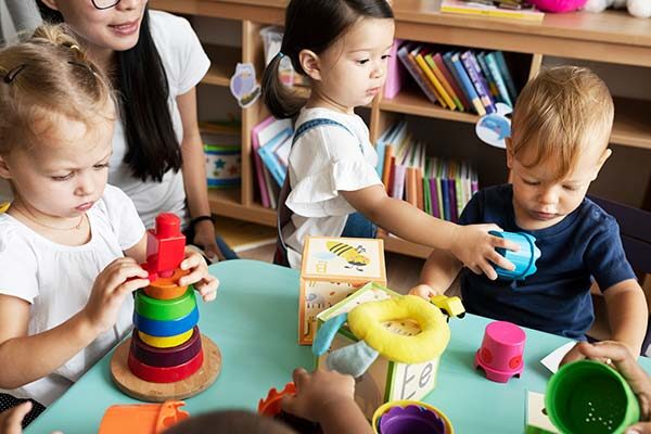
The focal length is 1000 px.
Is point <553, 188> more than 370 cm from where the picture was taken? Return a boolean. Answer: False
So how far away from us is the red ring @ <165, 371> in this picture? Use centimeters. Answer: About 130.0 cm.
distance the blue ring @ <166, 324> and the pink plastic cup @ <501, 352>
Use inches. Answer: About 17.5 in.
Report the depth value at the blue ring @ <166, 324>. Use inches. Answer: About 50.4 in.
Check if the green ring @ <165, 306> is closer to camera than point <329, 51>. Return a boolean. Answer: True
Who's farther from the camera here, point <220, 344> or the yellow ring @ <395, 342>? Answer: Point <220, 344>.
